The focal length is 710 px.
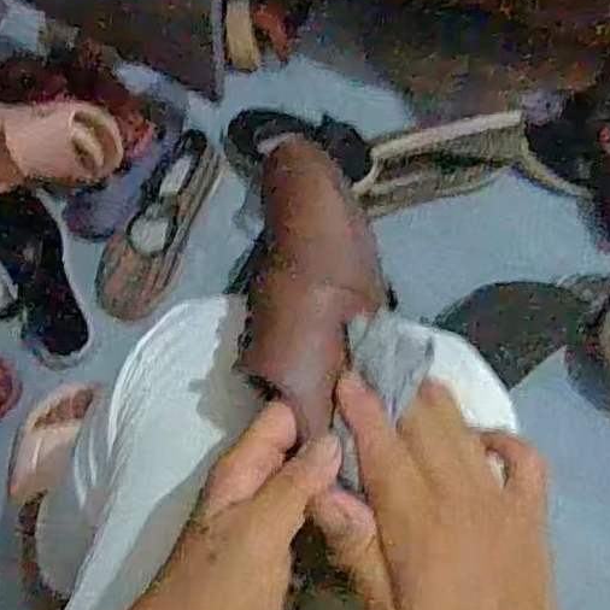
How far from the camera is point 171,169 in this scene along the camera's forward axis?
829 millimetres

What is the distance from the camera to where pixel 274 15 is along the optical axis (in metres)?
0.85

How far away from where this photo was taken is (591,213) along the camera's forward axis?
2.812 feet

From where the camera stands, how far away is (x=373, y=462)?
0.985 ft

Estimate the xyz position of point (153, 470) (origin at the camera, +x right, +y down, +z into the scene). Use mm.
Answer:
(-81, 87, 381)

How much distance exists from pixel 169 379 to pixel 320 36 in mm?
606

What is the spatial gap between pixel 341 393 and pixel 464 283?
1.889 feet

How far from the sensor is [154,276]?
31.60 inches

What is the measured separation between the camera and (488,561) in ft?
0.90

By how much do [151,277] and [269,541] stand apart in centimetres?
55.5

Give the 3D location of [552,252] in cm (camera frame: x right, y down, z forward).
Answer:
(29.8, -6.5, 87.6)

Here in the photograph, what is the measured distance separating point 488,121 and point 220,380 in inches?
22.64

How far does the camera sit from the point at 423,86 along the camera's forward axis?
862mm

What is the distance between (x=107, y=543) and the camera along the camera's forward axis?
1.280 ft

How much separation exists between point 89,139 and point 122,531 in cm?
53.3

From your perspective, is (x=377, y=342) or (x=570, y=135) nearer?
(x=377, y=342)

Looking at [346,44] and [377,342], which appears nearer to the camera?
[377,342]

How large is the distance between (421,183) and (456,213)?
6.3 centimetres

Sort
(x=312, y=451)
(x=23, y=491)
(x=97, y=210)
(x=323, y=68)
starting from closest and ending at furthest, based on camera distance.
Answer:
(x=312, y=451) → (x=23, y=491) → (x=97, y=210) → (x=323, y=68)

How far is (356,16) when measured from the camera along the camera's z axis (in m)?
0.84

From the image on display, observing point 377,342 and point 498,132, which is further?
point 498,132

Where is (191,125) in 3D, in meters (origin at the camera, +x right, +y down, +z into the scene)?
(-0.138, -0.216, 0.839)

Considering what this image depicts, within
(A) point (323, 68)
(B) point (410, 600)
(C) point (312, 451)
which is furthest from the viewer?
(A) point (323, 68)
